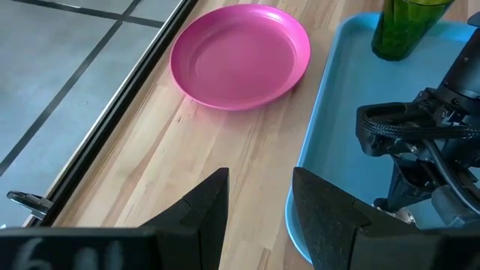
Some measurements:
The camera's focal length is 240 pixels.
what sideways move puts the gripper in line with the dark green cup at [409, 17]?
Answer: 23.0 cm right
From the fingertips, how far forward (along the gripper axis) is the dark green cup at [409, 17]?
Answer: 28.9 cm
Vertical offset of the dark green cup at [409, 17] w.r.t. gripper axis, gripper frame.
Answer: 9.9 cm up
